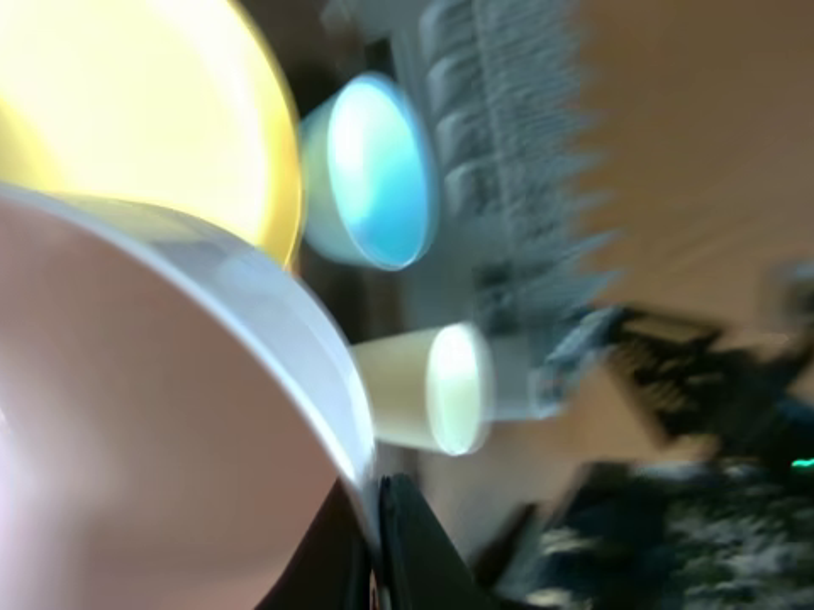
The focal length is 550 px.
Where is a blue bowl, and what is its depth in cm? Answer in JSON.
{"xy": [368, 168], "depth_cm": 39.1}
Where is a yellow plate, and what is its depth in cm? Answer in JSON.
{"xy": [109, 99], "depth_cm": 24.6}
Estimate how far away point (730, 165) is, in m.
0.783
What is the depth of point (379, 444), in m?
0.393
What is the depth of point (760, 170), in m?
0.765
